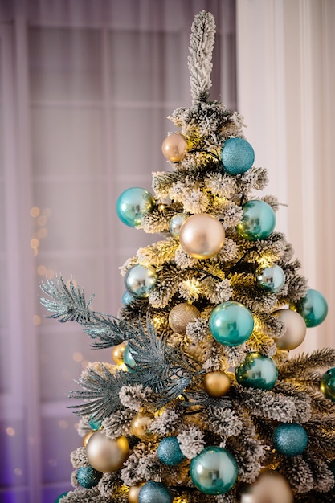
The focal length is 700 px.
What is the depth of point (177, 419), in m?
1.23
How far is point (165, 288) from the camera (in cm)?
130.8
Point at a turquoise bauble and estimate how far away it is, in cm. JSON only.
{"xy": [214, 471], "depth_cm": 114.8}
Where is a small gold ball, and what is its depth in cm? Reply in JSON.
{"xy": [106, 451], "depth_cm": 124.7}
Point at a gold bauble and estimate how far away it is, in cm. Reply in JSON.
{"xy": [202, 235], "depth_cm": 123.2}
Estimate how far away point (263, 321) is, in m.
1.30
